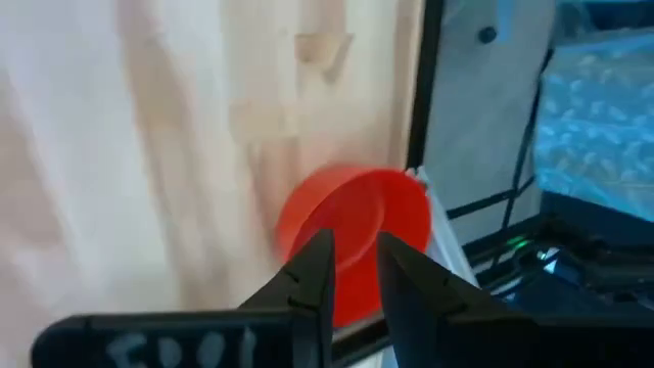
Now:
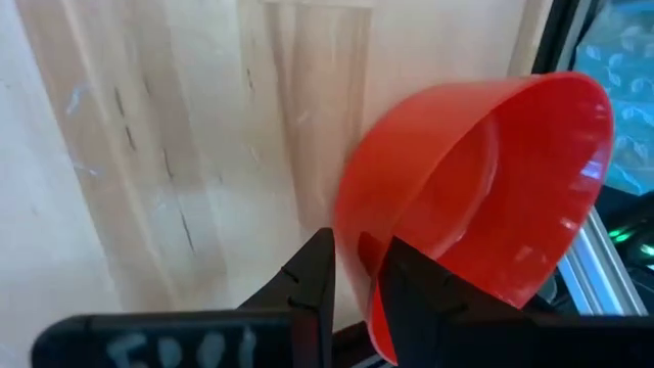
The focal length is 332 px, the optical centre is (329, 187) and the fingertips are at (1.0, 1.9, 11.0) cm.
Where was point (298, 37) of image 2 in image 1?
[262, 154]
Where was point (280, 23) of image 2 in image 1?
[252, 150]
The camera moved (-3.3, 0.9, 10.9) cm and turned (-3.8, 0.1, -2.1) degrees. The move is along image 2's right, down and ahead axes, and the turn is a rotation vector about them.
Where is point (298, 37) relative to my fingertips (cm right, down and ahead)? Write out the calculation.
In image 1: (262, 154)
Lens distortion: small
With the camera's turn undone = (262, 154) rotated by (3.8, -0.1, 2.1) degrees = (262, 129)
Disparity in y = 129 - 37 = 92 px
Pixels from centre = 129 - 187 = -58 px
Depth = (focal length * move down - pixels from centre * move ahead) / disparity = (332 * 0.9 - (-58) * 10.9) / 92 = (298.8 - (-632.2)) / 92 = 931 / 92 = 10.1 cm
Right of the camera = (x - centre x) * depth / focal length = (298 - 329) * 10.1 / 332 = -0.9 cm
Down from the camera = (y - centre y) * depth / focal length = (37 - 187) * 10.1 / 332 = -4.6 cm
From the fingertips = (right, down, depth) - fingertips = (-0.9, -4.6, 10.1) - (1.0, 1.9, 11.0) = (-1.9, -6.5, -0.9) cm
Between the fingers? no
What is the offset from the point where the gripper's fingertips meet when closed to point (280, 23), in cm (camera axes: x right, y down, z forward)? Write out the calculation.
In image 1: (252, 150)
Lens distortion: small
With the camera's turn undone = (252, 150) rotated by (3.8, -0.1, 2.1) degrees = (252, 125)
Disparity in y = 125 - 23 = 102 px
Pixels from centre = 125 - 187 = -62 px
Depth = (focal length * move down - pixels from centre * move ahead) / disparity = (332 * 0.9 - (-62) * 10.9) / 102 = (298.8 - (-675.8)) / 102 = 974.6 / 102 = 9.6 cm
Right of the camera = (x - centre x) * depth / focal length = (280 - 329) * 9.6 / 332 = -1.4 cm
Down from the camera = (y - centre y) * depth / focal length = (23 - 187) * 9.6 / 332 = -4.7 cm
From the fingertips = (right, down, depth) - fingertips = (-1.4, -4.7, 9.6) - (1.0, 1.9, 11.0) = (-2.4, -6.6, -1.4) cm
Between the fingers? no
